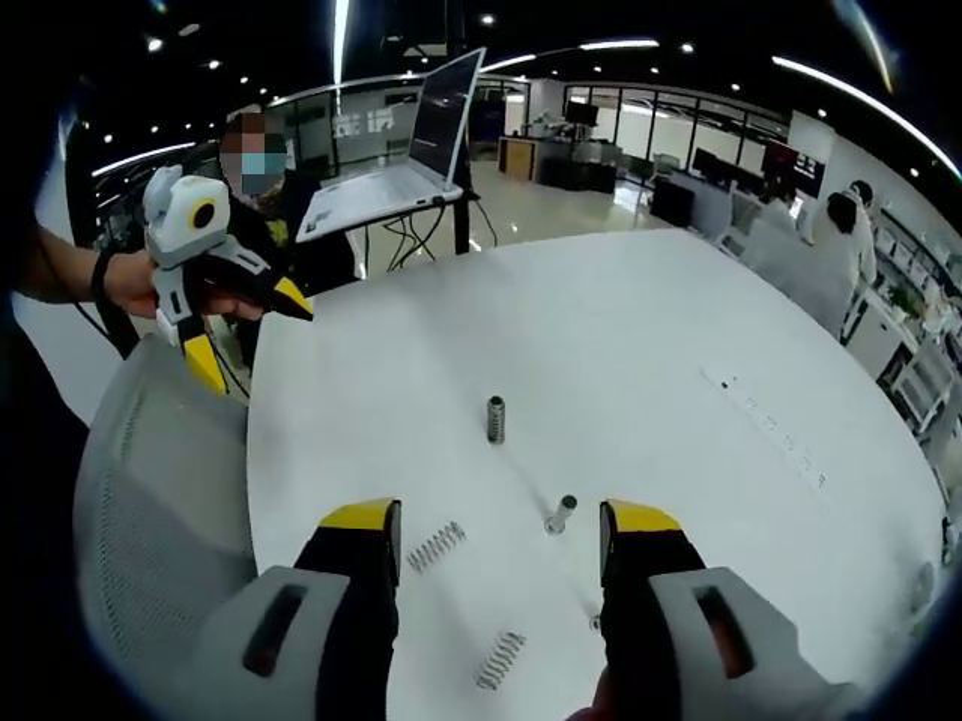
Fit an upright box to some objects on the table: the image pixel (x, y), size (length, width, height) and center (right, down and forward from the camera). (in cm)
metal spring: [495, 406], [1.3, 1.1, 5.7], [1.4, 5.7, 28.5] cm

